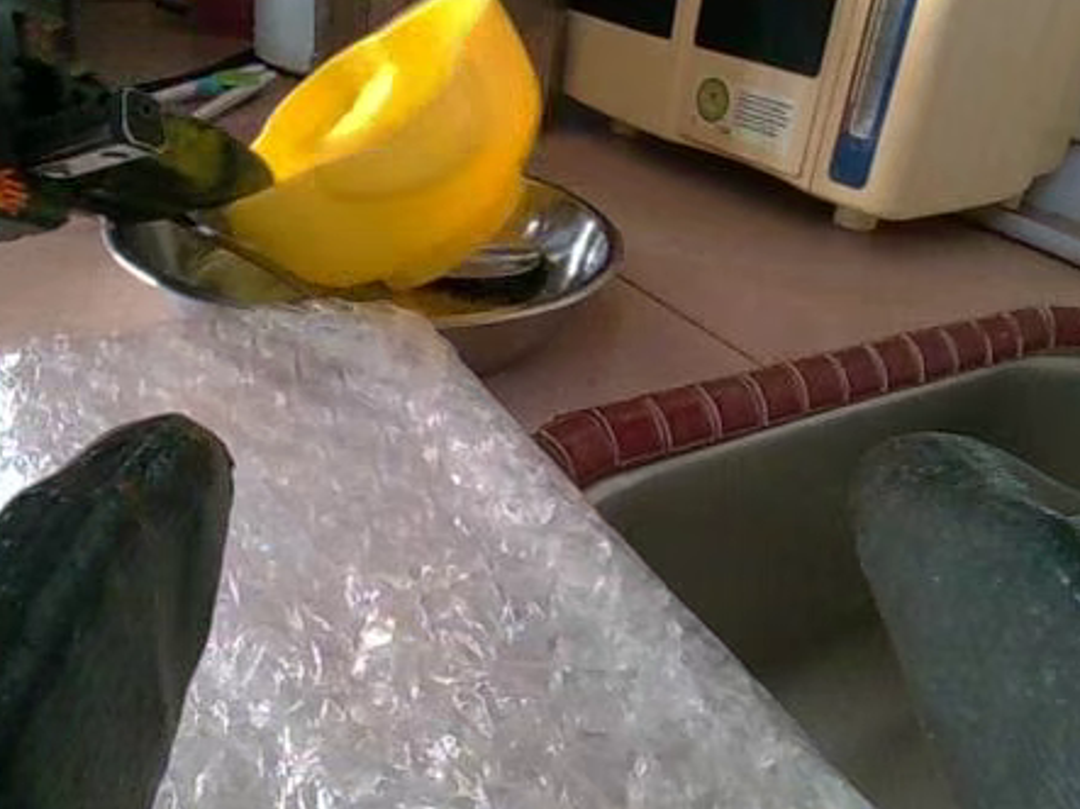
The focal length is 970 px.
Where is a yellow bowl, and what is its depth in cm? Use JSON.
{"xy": [398, 152], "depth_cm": 24.9}
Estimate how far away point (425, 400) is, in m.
0.215
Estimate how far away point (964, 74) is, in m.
0.363
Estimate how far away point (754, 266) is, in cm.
38.4
